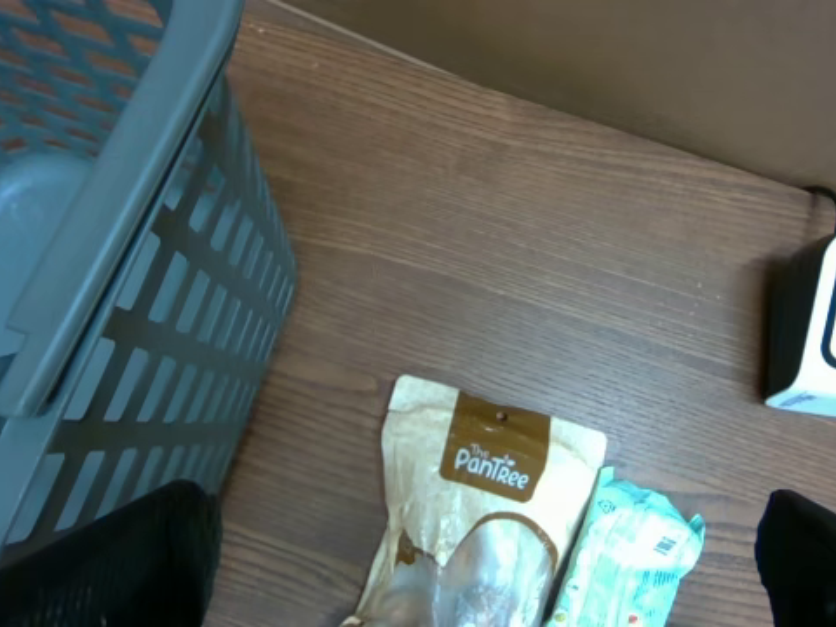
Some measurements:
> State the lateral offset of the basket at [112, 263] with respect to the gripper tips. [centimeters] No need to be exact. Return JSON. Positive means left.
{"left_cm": 9}
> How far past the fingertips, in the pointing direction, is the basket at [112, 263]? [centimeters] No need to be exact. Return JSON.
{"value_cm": 5}
